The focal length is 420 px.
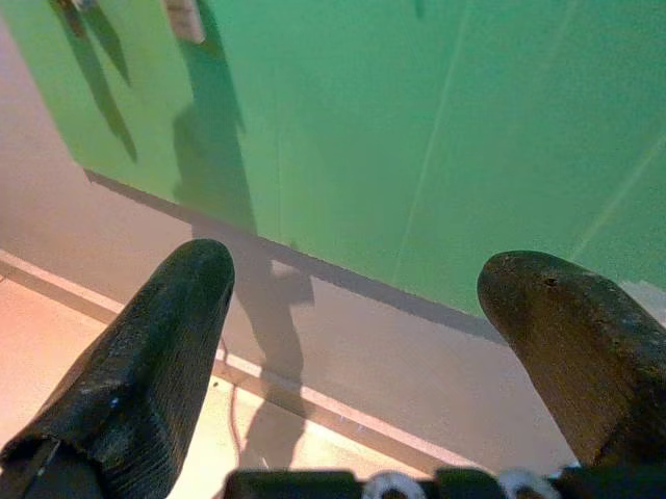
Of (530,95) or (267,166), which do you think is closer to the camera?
(530,95)

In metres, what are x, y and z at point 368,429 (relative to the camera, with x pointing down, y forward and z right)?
(0.300, 0.679, 0.058)

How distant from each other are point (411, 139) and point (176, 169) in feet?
0.804

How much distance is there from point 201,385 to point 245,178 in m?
0.313

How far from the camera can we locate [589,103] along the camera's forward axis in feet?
0.713

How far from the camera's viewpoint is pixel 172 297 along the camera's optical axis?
0.236 feet

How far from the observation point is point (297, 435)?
74.7 cm

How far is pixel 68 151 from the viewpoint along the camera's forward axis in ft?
1.628

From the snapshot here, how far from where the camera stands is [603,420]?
0.065 metres

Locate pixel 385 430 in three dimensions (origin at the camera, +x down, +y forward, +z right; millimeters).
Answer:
(294, 662, 83)

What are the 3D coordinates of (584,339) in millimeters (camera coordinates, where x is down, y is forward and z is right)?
(16, 68, 41)

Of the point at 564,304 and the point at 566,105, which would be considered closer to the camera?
the point at 564,304

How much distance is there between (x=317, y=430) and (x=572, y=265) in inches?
29.42

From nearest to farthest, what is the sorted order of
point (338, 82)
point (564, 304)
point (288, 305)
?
point (564, 304), point (338, 82), point (288, 305)

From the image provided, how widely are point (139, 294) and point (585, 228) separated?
0.270 meters

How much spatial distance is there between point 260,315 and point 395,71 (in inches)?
16.33

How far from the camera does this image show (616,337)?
2.49 inches

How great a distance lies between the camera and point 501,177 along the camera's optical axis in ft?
0.870

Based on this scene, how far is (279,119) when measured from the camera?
0.312 m

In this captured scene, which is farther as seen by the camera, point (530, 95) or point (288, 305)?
point (288, 305)

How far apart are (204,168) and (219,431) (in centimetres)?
55.2

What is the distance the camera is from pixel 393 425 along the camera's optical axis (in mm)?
653

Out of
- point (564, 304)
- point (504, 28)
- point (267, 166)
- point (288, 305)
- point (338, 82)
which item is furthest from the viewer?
point (288, 305)
